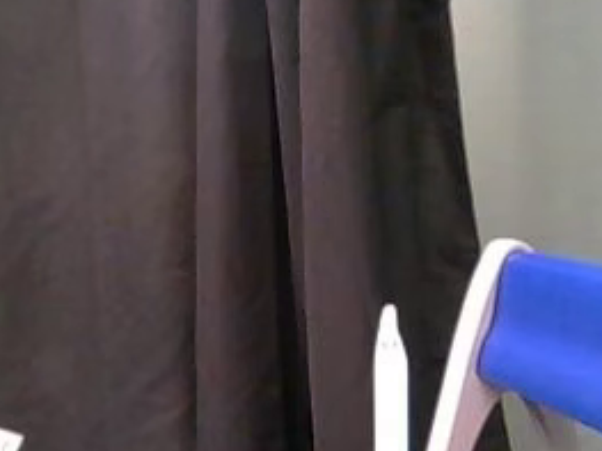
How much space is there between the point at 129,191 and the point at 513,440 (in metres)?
0.563

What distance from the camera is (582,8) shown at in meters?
1.046

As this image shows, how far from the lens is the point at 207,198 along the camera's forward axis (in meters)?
1.013

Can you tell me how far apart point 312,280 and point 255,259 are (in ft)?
0.461

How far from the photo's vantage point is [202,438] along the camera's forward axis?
1035mm

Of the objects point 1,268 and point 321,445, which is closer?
point 321,445

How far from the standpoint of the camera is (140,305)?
3.636 feet

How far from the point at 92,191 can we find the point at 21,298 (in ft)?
0.556

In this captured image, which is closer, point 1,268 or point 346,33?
point 346,33

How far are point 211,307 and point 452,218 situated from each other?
0.939 feet

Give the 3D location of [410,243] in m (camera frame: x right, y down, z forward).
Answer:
(0.118, 0.021, 0.972)

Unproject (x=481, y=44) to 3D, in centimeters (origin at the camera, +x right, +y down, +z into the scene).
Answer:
(25.1, -24.7, 127.7)

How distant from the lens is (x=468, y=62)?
4.322ft

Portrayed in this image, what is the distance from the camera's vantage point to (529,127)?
3.840 ft

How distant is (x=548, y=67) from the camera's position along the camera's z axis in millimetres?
1121

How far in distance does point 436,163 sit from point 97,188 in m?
0.424

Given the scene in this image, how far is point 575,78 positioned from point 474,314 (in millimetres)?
667

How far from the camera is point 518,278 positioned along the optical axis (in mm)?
458

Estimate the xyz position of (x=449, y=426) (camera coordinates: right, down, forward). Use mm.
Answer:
(80, 108, 474)

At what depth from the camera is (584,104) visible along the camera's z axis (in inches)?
41.36
